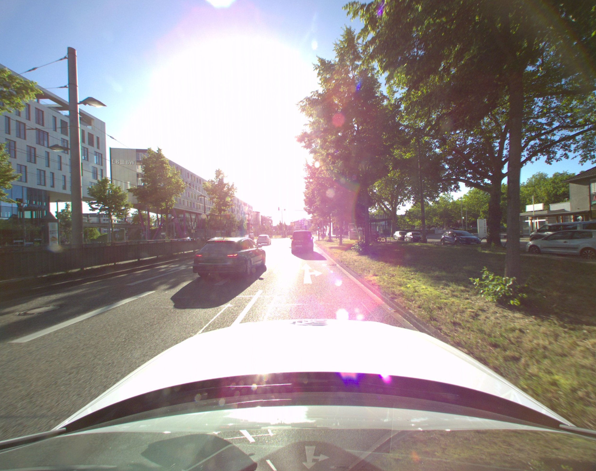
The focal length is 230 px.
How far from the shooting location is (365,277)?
741cm

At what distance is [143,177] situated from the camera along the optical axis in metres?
14.2

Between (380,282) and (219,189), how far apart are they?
20.0 metres

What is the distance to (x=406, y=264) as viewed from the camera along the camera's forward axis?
30.1 feet

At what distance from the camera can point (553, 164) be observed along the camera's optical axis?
55.5 feet

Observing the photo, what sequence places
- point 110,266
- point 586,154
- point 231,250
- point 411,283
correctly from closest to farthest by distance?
1. point 411,283
2. point 231,250
3. point 110,266
4. point 586,154

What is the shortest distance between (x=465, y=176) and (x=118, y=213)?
3505 centimetres

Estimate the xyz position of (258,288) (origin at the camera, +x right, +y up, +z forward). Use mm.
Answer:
(-1144, -1525, 6887)

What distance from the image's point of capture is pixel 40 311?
204 inches

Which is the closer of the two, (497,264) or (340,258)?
(497,264)

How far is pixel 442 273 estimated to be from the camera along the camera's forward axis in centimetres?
708

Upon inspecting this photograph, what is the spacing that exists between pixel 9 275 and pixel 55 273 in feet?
3.59

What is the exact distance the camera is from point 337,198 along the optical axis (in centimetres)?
2017

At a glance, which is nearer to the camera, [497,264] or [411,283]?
[411,283]

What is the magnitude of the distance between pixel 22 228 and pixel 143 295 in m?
51.4

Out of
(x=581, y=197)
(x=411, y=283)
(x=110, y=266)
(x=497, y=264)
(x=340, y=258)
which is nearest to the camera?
(x=411, y=283)

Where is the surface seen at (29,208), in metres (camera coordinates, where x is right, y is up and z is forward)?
(-43.98, 4.47, 39.59)

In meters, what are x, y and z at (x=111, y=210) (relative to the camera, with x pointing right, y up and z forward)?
(-19.70, 2.64, 25.26)

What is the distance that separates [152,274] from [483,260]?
13.5 m

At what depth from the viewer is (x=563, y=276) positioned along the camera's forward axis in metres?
5.78

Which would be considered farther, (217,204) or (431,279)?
(217,204)

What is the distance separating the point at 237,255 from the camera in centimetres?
767

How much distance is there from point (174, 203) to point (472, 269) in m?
16.7
